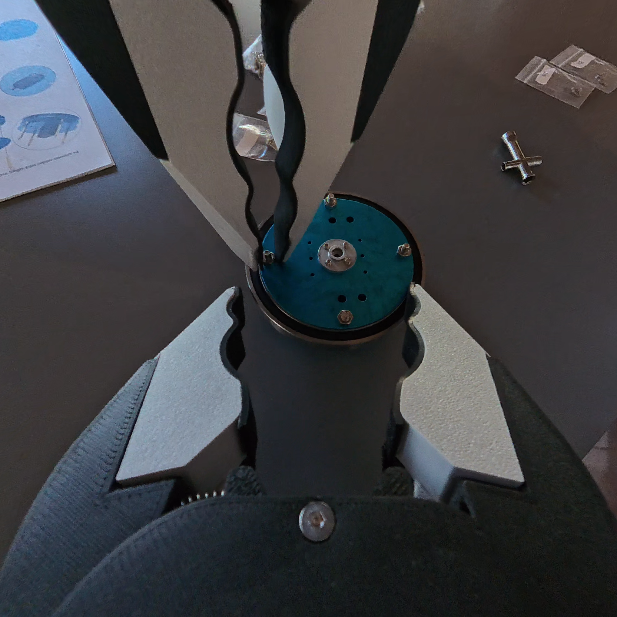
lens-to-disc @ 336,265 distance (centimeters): 15.2
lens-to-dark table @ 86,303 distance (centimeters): 17.6
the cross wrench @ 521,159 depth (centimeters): 21.1
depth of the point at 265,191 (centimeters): 21.0
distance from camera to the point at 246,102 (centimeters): 24.9
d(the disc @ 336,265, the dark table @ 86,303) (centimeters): 14.2
